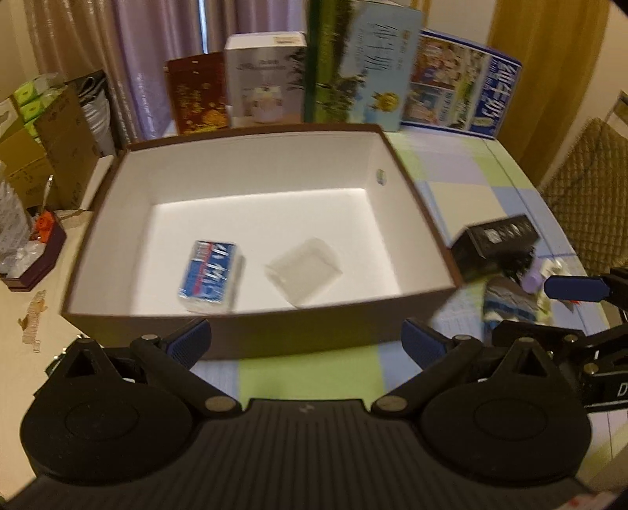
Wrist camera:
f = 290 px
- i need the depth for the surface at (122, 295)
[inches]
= 11.6
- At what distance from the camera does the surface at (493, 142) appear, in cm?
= 59.4
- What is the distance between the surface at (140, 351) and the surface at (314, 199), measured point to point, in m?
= 0.369
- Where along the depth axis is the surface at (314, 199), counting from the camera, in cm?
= 42.8
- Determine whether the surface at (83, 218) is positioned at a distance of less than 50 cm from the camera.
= No
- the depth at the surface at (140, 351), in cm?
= 8.0
